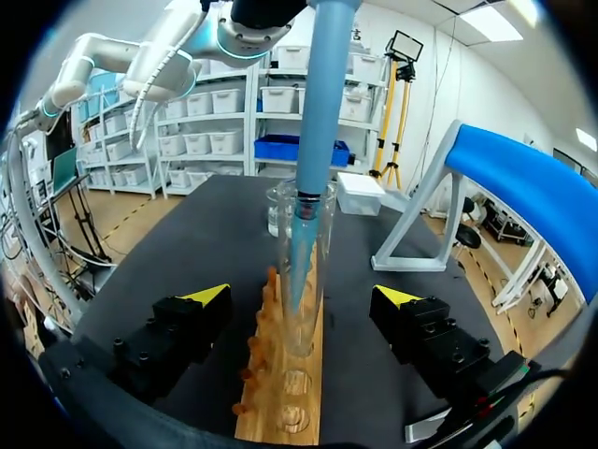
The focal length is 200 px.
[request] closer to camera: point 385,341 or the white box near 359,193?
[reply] point 385,341
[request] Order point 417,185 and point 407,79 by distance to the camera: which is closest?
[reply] point 407,79
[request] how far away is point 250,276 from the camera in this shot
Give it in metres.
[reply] 0.29 m
